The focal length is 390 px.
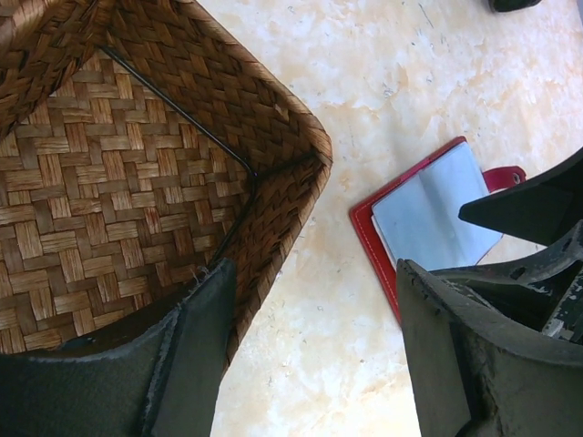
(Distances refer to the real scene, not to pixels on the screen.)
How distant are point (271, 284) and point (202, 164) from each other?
0.095 meters

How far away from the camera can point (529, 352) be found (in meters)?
0.063

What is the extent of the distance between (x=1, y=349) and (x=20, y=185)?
68 millimetres

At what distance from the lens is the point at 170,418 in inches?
3.41

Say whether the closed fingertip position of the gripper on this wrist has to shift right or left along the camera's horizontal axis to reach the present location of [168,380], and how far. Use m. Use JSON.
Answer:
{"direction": "left", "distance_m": 0.035}

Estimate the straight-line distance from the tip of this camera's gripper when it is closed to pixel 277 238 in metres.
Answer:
0.023

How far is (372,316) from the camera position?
27.2 cm

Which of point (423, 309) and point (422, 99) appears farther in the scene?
point (422, 99)

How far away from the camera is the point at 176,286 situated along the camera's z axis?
20.4 centimetres

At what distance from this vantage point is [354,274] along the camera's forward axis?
0.268 m

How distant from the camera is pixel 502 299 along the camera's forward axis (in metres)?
0.217

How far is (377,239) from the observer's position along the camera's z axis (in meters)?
0.276

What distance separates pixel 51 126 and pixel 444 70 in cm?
31.1

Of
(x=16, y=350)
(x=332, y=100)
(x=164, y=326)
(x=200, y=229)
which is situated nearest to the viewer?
(x=164, y=326)

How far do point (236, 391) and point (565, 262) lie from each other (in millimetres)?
176

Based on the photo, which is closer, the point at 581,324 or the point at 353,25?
the point at 581,324

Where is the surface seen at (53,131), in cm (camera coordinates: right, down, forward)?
(-10.7, -3.9, 18.2)

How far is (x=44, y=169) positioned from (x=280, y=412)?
0.579 ft

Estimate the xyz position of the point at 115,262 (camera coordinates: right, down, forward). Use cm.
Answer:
(-8.3, 2.1, 19.1)

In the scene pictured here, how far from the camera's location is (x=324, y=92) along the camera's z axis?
0.890ft

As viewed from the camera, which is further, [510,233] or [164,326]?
[510,233]

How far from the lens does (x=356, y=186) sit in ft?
0.911

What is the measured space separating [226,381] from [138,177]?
0.116 meters

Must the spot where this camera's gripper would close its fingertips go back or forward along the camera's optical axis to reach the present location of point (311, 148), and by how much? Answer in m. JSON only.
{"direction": "forward", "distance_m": 0.033}

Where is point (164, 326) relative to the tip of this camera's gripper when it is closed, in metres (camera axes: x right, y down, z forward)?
(-0.036, 0.004, -0.063)

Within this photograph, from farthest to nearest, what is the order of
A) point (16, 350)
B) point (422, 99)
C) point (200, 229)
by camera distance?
point (422, 99) → point (200, 229) → point (16, 350)

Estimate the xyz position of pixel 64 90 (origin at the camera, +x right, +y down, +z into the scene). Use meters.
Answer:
(-0.104, -0.059, 0.185)
